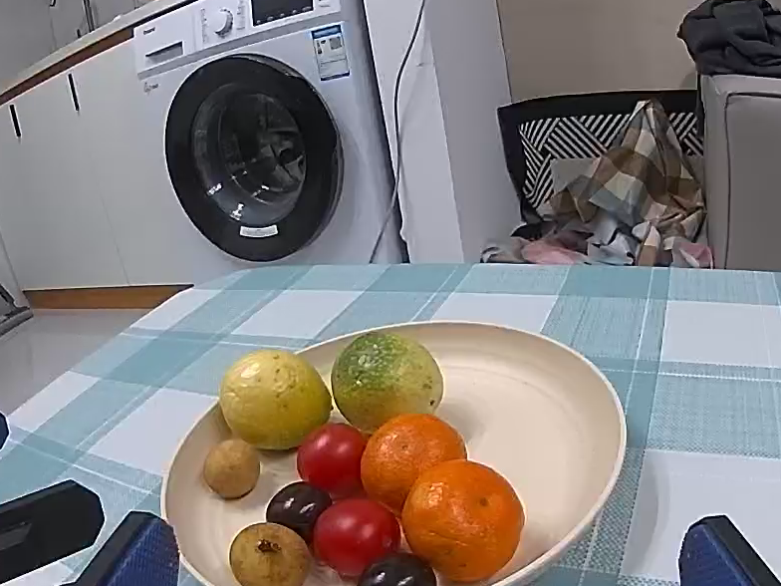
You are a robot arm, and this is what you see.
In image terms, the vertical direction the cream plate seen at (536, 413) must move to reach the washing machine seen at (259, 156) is up.
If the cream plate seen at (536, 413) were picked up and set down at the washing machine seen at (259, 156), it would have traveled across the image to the left.
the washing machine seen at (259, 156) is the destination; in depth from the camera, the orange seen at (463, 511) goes farther
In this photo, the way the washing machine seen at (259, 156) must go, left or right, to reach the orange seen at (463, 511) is right.
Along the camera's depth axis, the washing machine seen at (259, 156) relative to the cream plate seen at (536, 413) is farther.
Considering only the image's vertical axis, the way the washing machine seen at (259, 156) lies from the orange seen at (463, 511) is up.
